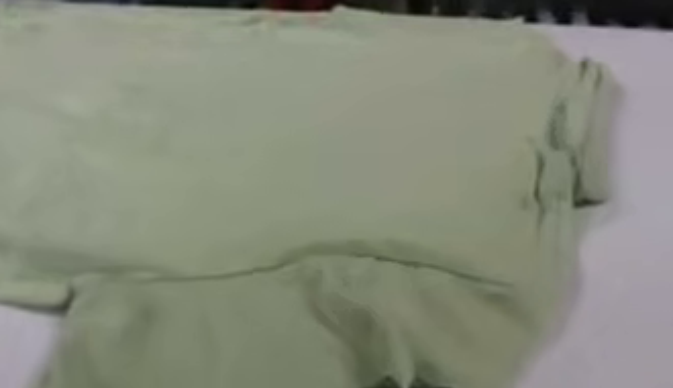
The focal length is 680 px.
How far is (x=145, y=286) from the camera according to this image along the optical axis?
0.970ft

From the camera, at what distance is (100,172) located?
39.7 cm

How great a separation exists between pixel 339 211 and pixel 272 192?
0.04 meters

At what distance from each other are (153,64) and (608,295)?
0.41 metres

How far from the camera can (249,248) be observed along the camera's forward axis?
32.3cm

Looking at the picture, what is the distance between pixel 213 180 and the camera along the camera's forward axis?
383 mm

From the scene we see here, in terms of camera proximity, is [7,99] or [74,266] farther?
[7,99]

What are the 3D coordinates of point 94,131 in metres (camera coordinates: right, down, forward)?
(-0.152, -0.038, 0.447)

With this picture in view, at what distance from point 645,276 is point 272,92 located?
298mm

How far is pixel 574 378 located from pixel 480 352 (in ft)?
0.12

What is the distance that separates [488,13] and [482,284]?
1.36 metres

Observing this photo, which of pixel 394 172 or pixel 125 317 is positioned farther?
pixel 394 172

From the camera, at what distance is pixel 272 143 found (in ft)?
1.39

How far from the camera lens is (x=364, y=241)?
0.32 meters

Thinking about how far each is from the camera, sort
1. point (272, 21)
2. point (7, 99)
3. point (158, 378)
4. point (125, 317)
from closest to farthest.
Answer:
point (158, 378) → point (125, 317) → point (7, 99) → point (272, 21)

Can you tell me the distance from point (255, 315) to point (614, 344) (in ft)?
0.47

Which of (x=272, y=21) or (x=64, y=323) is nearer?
(x=64, y=323)

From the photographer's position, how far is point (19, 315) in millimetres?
286

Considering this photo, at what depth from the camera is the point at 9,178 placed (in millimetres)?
392

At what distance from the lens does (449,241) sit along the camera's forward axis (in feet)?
1.05

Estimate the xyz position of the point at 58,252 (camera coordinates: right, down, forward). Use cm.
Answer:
(-13.0, 2.8, 32.6)

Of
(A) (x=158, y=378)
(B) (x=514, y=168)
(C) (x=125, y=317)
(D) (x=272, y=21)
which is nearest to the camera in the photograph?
(A) (x=158, y=378)

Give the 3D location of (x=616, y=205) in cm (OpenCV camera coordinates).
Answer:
(14.8, 0.6, 34.6)
